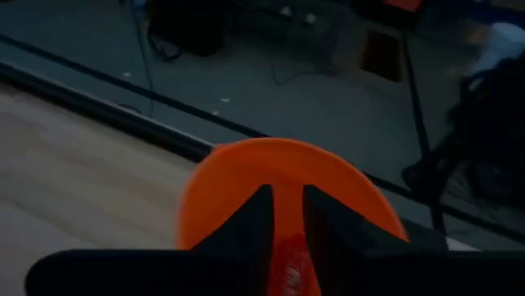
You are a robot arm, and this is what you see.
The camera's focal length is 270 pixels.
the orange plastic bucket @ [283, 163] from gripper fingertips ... 0.12 meters
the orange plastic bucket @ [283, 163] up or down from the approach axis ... down
